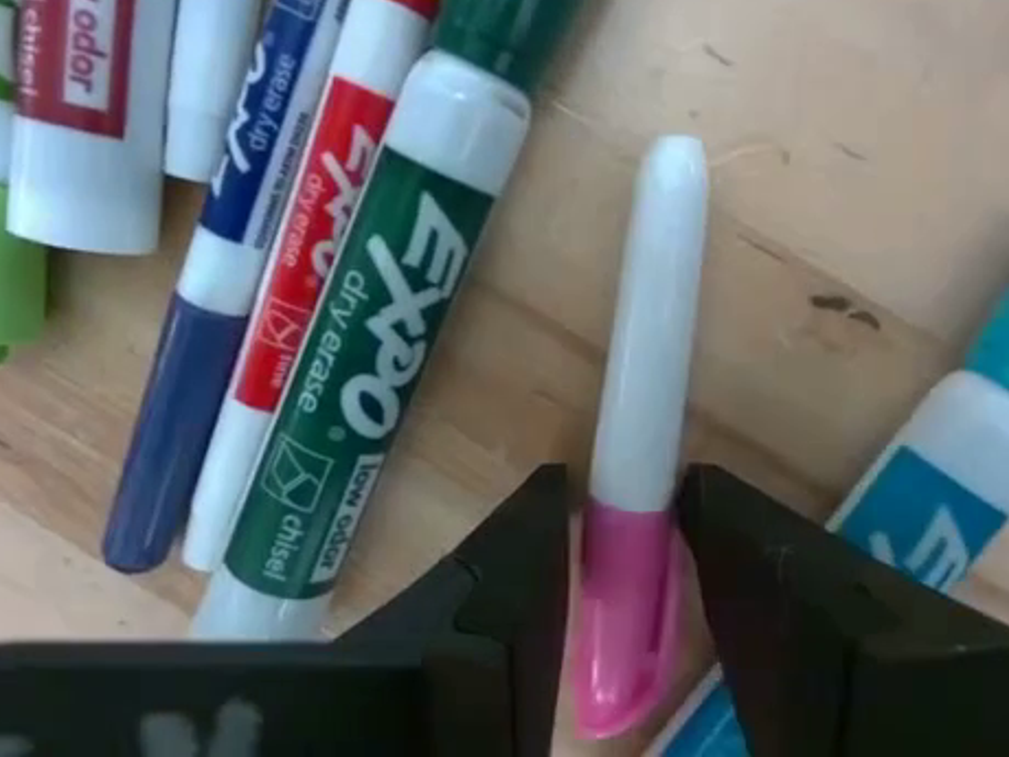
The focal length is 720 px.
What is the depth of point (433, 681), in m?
0.036
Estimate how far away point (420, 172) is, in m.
0.088
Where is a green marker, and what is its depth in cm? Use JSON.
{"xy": [376, 363], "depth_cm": 9.3}
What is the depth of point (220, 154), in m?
0.098
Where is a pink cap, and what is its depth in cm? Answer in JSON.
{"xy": [628, 604], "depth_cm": 10.1}
